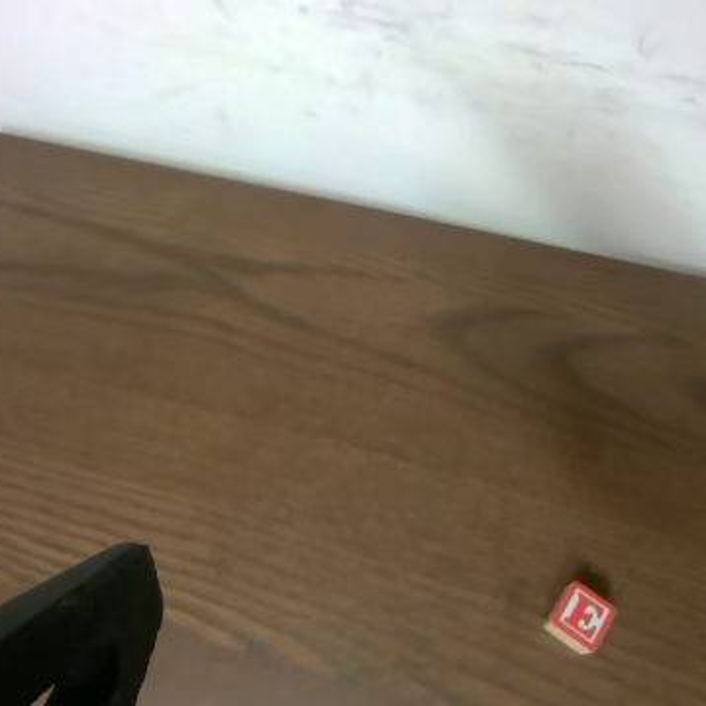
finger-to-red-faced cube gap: 12 in
